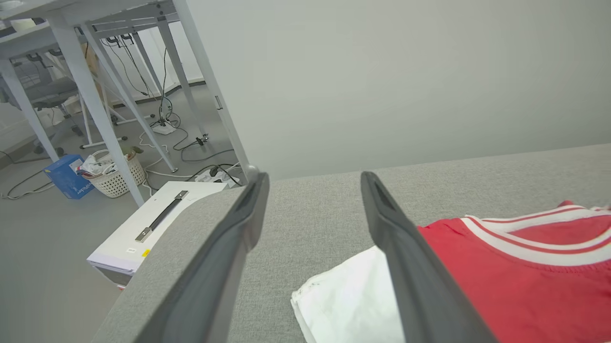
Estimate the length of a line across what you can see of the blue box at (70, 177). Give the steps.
Real size ≈ 21.1 cm
Endpoints: (59, 159), (83, 196)
Size in the image = √((83 − 59)² + (196 − 159)²) = 44 px
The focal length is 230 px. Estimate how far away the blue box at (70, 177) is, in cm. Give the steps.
Distance from the camera = focal length × real size ÷ size in the image = 230 × 21.1 ÷ 44 = 110.3 cm
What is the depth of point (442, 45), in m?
0.437
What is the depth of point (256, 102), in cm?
55.7
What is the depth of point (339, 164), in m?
0.632
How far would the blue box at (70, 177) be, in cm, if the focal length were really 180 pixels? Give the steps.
Distance from the camera = focal length × real size ÷ size in the image = 180 × 21.1 ÷ 44 = 86.3 cm
